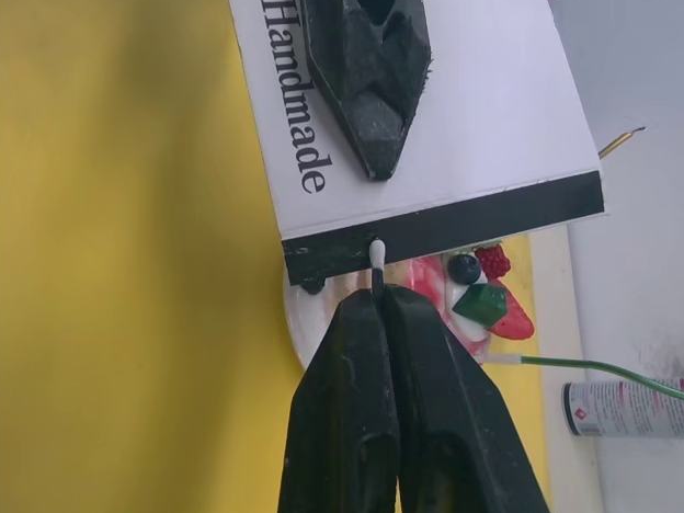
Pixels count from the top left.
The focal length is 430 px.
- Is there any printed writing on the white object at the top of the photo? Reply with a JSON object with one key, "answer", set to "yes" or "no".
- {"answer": "yes"}
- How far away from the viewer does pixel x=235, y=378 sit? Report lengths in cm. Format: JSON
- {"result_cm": 18.1}
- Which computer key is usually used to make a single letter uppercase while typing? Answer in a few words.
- The Shift key
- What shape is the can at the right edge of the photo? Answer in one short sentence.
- The can is a cylinder.
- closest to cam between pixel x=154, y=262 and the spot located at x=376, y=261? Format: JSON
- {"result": "spot located at x=376, y=261"}
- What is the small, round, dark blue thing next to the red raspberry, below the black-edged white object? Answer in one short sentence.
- It looks like a blueberry.
